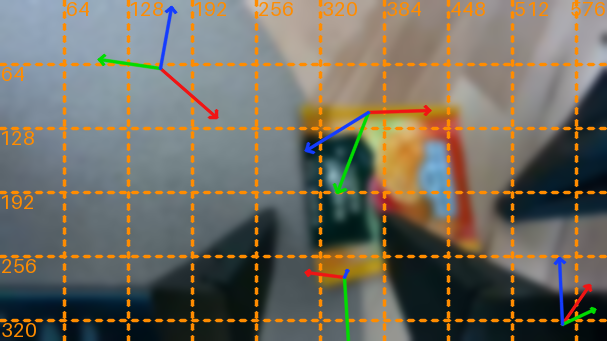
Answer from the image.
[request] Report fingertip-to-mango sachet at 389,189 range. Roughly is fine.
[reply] Estimated at 3 centimeters.
